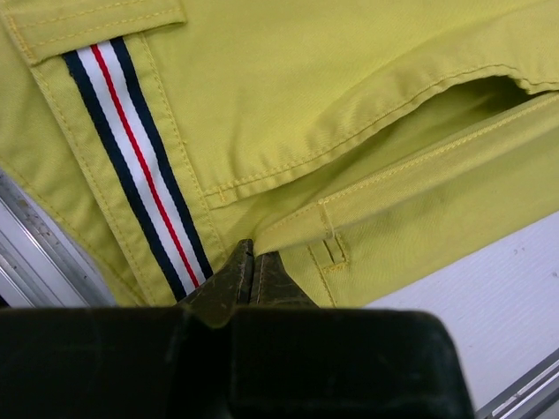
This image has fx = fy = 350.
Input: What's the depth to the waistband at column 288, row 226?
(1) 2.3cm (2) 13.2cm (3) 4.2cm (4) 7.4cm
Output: (2) 13.2cm
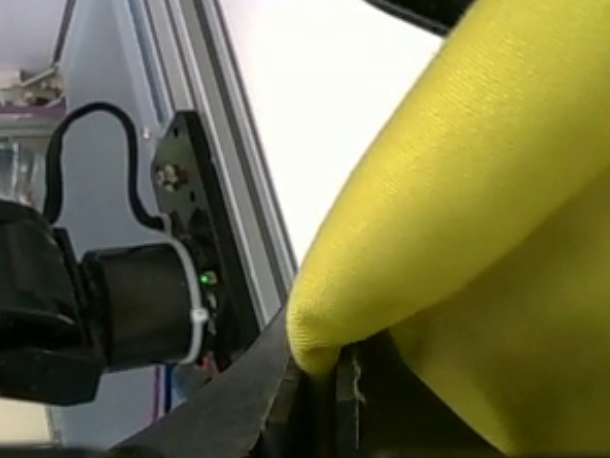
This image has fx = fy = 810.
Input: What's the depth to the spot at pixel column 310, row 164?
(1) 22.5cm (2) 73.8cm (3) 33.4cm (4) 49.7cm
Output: (3) 33.4cm
